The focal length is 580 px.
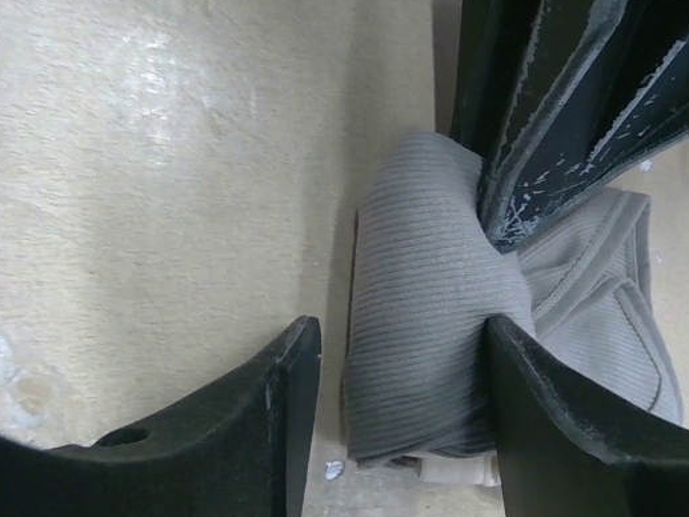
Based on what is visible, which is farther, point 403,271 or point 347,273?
point 347,273

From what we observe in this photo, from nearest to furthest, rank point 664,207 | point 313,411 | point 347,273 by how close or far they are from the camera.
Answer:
point 313,411
point 347,273
point 664,207

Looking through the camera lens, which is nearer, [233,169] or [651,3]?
[651,3]

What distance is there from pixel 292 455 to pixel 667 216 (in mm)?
186

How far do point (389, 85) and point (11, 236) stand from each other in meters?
0.103

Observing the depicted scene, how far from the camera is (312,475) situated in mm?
157

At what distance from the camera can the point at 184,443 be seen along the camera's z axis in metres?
0.072

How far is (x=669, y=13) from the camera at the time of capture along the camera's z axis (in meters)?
0.107

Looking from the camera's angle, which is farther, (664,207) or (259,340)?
(664,207)

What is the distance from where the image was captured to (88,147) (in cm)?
13.8

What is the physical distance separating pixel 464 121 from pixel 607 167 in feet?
0.126

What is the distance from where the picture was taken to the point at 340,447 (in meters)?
0.160

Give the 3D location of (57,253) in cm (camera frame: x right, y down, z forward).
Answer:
(-6.2, -0.1, 13.5)

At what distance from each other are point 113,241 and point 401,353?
0.234ft

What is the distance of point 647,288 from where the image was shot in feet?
0.681

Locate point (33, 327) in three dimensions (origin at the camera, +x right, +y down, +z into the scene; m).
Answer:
(-0.066, 0.015, 0.132)

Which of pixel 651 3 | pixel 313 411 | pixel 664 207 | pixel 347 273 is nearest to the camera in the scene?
pixel 651 3

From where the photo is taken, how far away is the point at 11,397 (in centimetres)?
13.0

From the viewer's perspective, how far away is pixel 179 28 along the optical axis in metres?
0.147

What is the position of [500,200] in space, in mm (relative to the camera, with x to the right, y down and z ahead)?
(39, -14, 141)

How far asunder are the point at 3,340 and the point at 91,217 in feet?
0.103

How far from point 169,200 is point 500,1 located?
0.091m

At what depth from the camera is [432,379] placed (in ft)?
0.445
